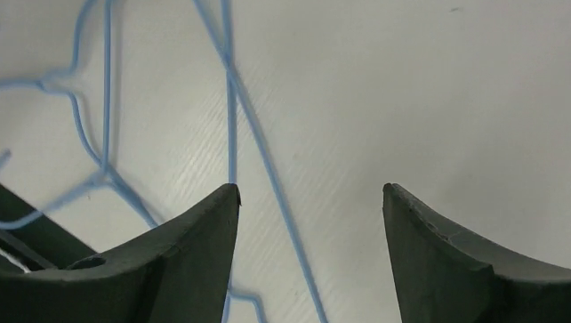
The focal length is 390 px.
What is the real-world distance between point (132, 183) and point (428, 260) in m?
0.27

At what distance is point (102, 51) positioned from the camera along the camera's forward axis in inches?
12.01

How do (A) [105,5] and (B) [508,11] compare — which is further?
(A) [105,5]

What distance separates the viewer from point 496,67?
0.27 m

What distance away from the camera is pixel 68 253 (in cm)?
32.1

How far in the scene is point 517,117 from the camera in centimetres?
26.5

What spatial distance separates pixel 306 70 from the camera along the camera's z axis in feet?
0.93

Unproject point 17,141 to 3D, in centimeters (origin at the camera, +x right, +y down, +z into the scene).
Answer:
(-21.2, -1.6, 32.0)

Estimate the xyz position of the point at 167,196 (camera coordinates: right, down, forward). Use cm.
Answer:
(-9.0, 2.6, 30.5)

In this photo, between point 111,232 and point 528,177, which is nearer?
point 528,177

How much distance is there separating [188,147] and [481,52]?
0.23m

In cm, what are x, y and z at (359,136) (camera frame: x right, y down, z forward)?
(5.6, -1.9, 28.2)

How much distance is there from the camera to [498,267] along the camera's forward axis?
6.9 cm

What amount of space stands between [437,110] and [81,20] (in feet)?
0.92

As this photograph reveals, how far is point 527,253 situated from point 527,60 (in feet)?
0.46

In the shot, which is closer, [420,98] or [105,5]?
[420,98]

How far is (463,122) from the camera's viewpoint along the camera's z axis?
271mm

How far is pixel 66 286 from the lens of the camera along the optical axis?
1.93 inches

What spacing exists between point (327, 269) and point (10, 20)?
31.5cm

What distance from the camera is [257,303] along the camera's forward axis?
0.985 feet

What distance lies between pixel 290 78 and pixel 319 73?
22mm
